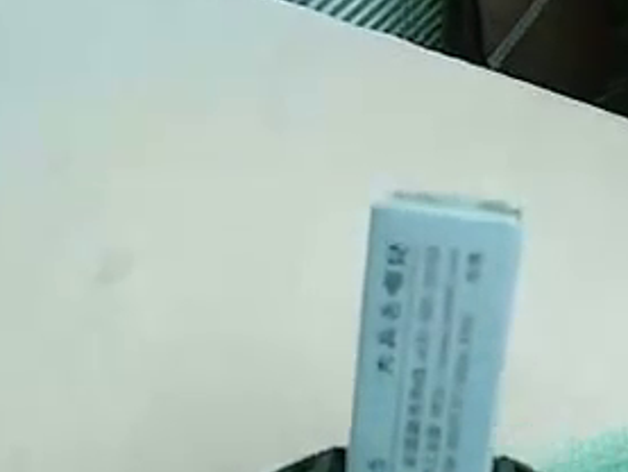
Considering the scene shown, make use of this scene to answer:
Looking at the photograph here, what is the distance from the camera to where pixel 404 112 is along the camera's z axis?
1.663 feet

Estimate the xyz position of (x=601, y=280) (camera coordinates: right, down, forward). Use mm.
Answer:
(118, 18, 410)

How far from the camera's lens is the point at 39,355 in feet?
1.415

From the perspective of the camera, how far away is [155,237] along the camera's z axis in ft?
1.544

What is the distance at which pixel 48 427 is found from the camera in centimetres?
40.4

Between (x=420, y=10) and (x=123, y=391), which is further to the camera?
(x=420, y=10)

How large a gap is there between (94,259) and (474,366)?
14.33 inches

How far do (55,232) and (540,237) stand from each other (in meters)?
0.218

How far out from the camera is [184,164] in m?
0.503

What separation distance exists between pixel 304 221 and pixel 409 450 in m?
0.342

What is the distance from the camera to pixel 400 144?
49.1 cm

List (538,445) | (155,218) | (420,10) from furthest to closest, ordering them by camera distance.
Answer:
(420,10) → (155,218) → (538,445)

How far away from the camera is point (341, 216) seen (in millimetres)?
462

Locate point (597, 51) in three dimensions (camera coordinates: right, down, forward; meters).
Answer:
(0.465, -0.305, 1.665)

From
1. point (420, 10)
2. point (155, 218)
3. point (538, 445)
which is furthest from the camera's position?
point (420, 10)

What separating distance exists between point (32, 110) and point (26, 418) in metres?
0.196

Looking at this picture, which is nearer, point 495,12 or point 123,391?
point 123,391

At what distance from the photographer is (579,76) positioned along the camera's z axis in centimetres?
164.6

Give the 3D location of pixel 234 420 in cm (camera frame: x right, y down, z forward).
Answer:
(-3.0, 7.0, 39.1)

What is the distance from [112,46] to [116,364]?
22.3 cm

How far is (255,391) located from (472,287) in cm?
29.1

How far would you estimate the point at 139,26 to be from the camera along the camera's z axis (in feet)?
1.936
